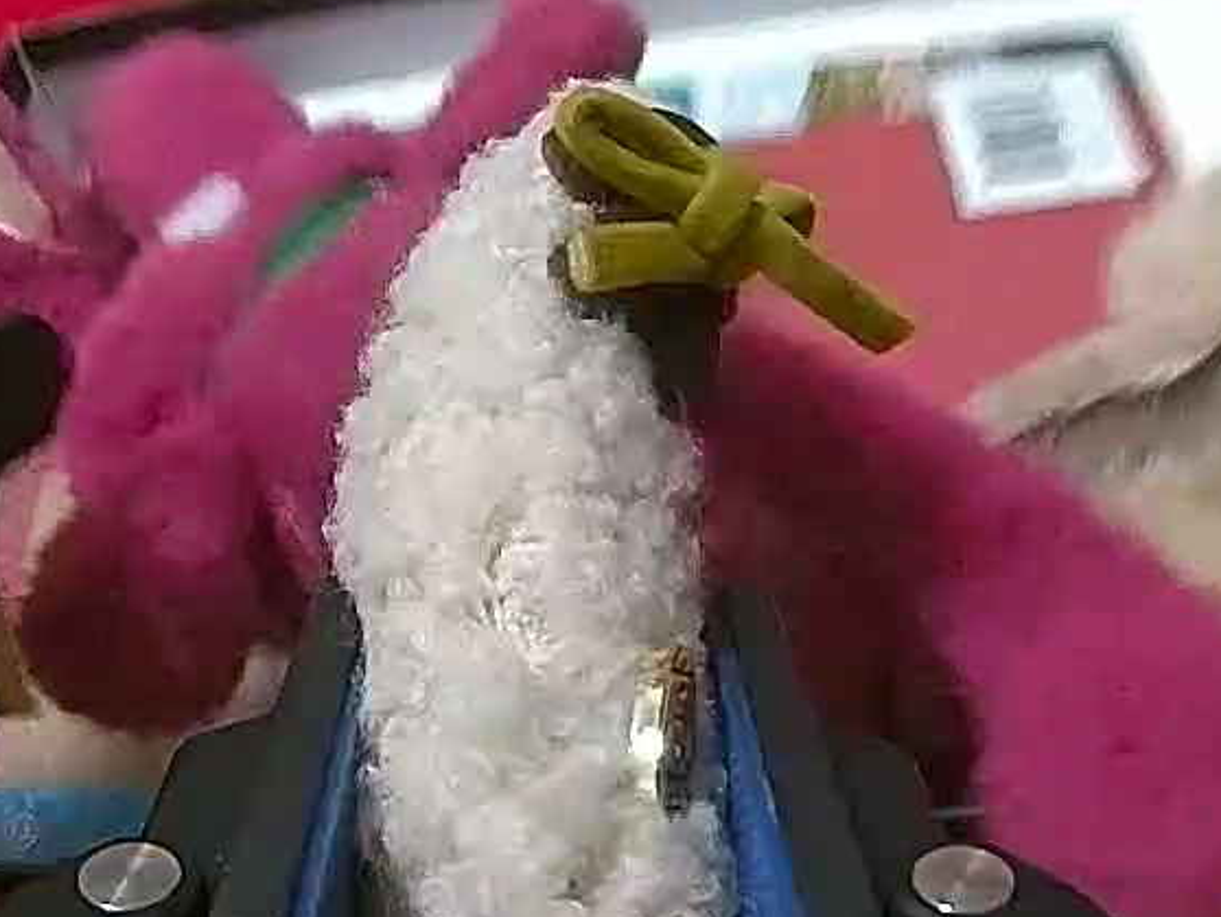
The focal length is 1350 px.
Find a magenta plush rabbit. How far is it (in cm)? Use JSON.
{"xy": [213, 268], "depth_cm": 21.7}
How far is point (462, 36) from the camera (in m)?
0.322
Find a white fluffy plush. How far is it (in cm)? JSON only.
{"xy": [517, 476], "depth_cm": 10.6}
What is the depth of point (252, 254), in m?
0.217
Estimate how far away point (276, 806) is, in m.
0.084
